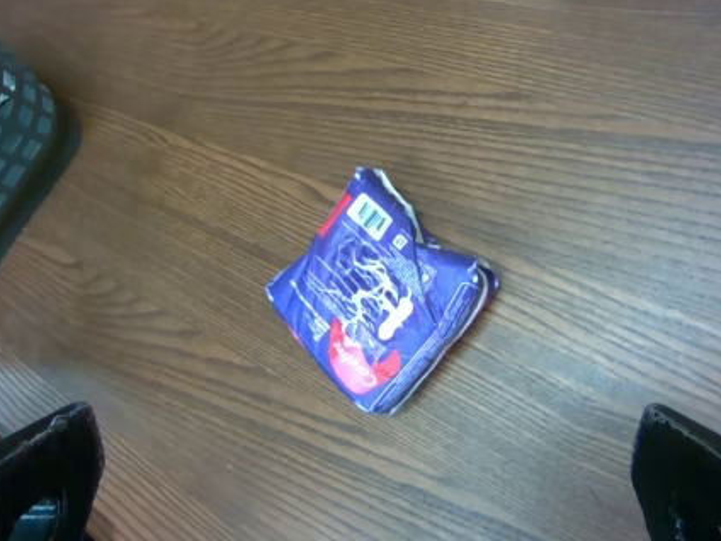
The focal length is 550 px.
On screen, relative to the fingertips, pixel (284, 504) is lower.
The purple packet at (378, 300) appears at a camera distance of 366 millimeters.
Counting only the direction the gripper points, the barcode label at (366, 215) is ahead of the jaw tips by 284 millimeters.
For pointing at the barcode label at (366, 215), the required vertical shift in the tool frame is down.
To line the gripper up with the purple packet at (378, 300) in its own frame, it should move 8 millimeters right and 122 millimeters down.
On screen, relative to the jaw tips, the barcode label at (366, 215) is higher.
